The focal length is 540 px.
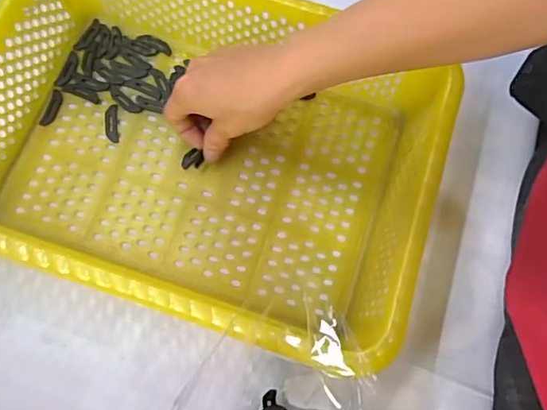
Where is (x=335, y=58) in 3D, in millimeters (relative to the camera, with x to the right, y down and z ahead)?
(39, -94, 341)

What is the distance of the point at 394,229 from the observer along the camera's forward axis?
16.21 inches

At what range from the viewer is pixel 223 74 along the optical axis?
0.380m

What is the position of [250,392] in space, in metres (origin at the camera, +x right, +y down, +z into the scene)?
(-0.016, 0.137, 0.404)

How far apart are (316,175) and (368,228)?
6.3 cm

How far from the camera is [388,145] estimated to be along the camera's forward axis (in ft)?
1.560

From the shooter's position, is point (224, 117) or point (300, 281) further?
point (300, 281)

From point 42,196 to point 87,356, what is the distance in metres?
0.137

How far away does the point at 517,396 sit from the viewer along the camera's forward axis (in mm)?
385

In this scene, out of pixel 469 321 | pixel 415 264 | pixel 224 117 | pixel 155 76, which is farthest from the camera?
pixel 155 76

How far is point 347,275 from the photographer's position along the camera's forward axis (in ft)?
1.463

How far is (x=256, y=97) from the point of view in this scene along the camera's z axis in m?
0.369

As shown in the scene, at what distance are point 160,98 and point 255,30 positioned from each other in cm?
10.5

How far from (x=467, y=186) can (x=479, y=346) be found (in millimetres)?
134

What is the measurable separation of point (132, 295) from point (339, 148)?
0.725ft

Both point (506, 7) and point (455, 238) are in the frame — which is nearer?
point (506, 7)

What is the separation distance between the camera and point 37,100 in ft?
1.539

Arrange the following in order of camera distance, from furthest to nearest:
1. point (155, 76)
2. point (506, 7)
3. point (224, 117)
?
1. point (155, 76)
2. point (224, 117)
3. point (506, 7)

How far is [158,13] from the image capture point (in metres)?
0.469

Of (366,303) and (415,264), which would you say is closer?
(415,264)

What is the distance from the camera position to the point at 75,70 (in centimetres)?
48.3

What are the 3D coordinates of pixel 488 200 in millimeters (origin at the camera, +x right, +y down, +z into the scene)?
(186, -4, 466)

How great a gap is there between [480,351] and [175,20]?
37.7 cm
